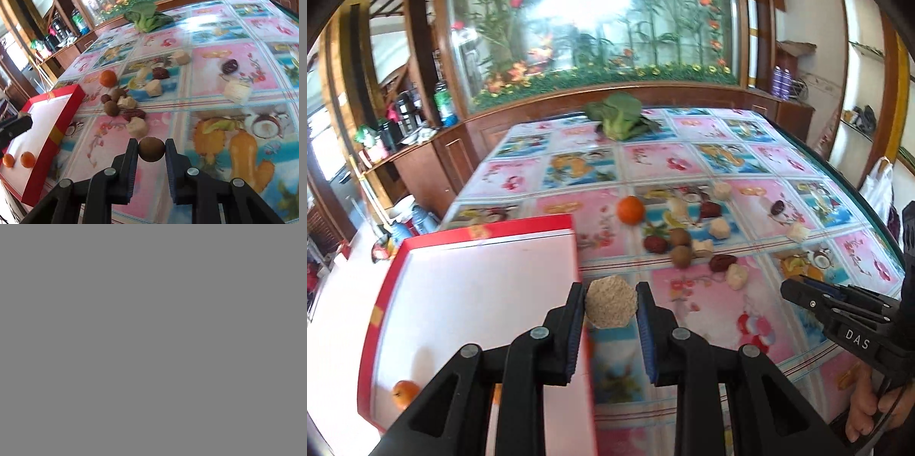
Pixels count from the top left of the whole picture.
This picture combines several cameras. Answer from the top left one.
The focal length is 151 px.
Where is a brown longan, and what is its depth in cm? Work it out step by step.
Location: (151, 148)
Edge pixels: (151, 136), (151, 162)
Size in pixels = 162 − 136 = 26 px
Actual size ≈ 2.0 cm
Depth = focal length × actual size / size in pixels = 151 × 2.0 / 26 = 11.6 cm
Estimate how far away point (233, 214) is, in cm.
4.7
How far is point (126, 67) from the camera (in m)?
0.31
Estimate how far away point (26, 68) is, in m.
3.32
